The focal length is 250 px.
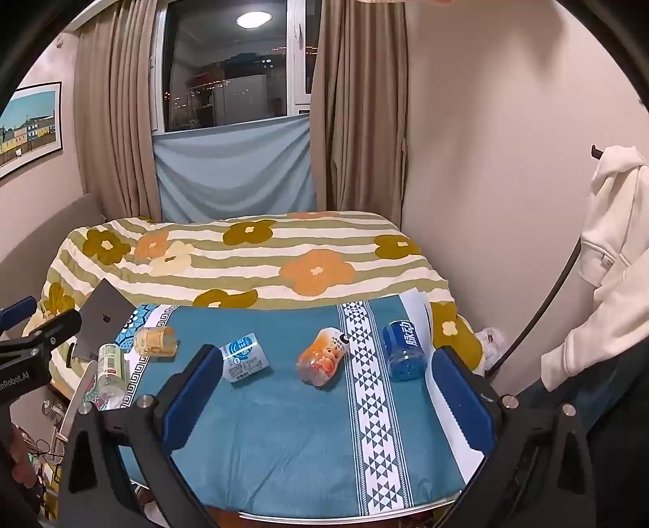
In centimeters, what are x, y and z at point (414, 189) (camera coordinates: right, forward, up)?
(50.4, 128.9, 50.0)

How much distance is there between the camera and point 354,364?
41.2cm

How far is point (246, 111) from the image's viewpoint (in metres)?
1.256

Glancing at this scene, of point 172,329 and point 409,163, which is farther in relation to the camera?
point 409,163

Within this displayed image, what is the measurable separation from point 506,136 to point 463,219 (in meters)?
0.406

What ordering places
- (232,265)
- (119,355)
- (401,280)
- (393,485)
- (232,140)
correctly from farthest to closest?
(232,140) > (232,265) > (401,280) > (119,355) > (393,485)

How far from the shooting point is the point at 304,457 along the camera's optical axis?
27.7 cm

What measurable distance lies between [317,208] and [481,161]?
1107 millimetres

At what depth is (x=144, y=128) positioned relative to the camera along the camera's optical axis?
102.3 centimetres

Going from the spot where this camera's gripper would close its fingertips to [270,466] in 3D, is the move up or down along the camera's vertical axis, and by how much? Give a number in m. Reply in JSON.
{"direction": "down", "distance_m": 0.222}

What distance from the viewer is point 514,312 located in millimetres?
645

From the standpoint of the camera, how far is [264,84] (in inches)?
46.55

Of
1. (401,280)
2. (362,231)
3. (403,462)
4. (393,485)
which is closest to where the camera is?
(393,485)

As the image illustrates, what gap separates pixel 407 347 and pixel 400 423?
0.122 m

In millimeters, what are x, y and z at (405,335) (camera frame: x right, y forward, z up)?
(129, 385, -95)

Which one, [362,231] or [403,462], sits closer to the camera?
[403,462]

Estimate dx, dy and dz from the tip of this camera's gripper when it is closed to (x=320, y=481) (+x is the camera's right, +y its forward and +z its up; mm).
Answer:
(-8, 118, -232)

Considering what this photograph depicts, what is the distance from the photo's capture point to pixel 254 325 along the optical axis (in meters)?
0.489

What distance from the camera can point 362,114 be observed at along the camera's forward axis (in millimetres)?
1219

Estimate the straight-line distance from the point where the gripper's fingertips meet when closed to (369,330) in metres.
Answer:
0.366

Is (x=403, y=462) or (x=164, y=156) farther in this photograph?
(x=164, y=156)

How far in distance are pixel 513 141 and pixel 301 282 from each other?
91.0 cm

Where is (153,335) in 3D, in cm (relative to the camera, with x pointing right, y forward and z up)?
(-32.3, 37.6, -10.8)

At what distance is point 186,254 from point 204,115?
96.1 cm

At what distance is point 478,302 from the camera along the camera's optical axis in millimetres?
850

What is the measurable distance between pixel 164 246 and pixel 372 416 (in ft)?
4.129

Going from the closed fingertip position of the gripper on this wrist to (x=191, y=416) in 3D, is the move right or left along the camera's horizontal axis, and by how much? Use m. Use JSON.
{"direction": "left", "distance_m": 0.052}
